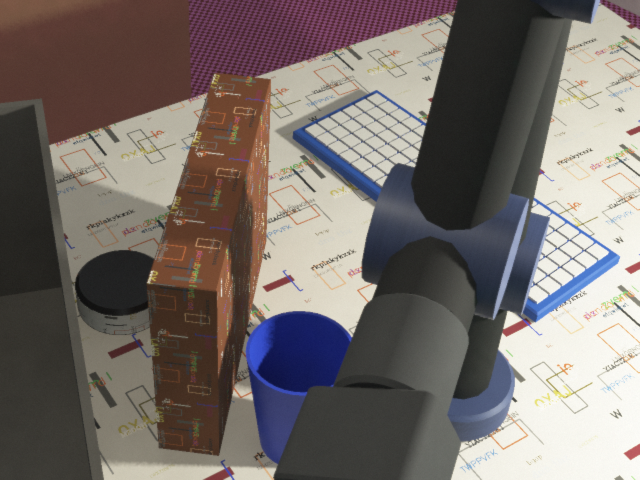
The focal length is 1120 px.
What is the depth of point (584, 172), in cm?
125.0
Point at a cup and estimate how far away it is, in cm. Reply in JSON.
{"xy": [293, 366], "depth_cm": 95.1}
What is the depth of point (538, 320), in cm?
107.9
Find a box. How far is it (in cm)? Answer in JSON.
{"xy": [210, 265], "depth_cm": 82.8}
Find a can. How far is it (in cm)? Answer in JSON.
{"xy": [115, 292], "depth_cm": 103.0}
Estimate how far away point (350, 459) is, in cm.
58.2
